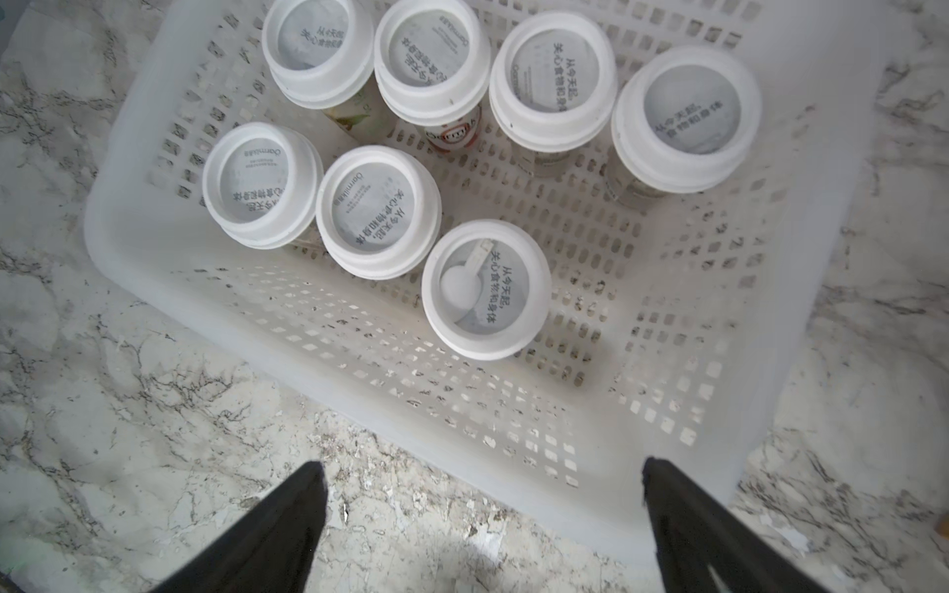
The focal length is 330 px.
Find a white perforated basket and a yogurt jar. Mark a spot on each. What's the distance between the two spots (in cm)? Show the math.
White perforated basket: at (654, 365), depth ≈ 19.3 cm
Yogurt jar: at (551, 93), depth ≈ 18.0 cm
Difference across the image ≈ 15.3 cm
Depth difference = 19.3 − 18.0 = 1.3 cm
Total distance = √(difference across the image² + depth difference²) = √(15.3² + 1.3²) = 15.4 cm
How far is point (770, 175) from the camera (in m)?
0.165
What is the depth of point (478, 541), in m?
0.243
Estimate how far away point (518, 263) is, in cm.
17.5
